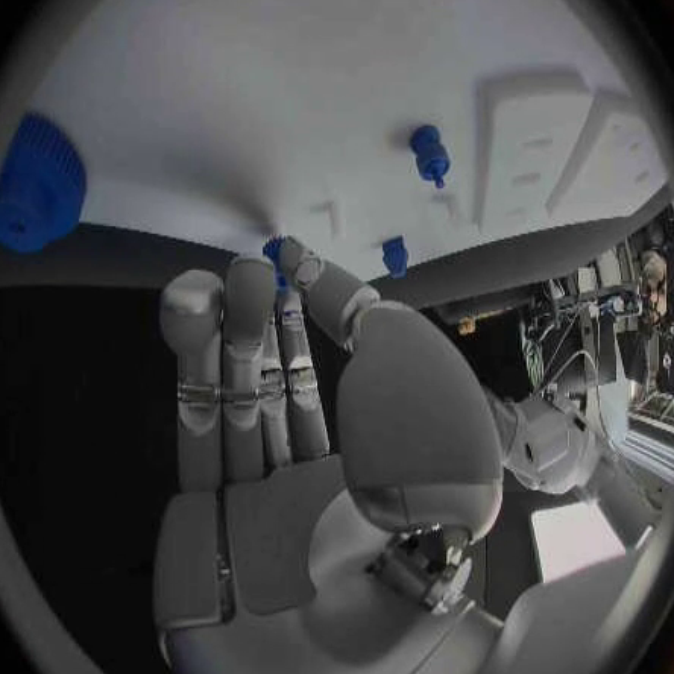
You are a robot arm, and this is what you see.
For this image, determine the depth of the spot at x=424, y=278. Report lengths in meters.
Roughly 0.303m.

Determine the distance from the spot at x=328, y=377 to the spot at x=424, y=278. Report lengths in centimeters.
Roughly 57.0cm.

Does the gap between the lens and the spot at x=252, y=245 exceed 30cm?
No.

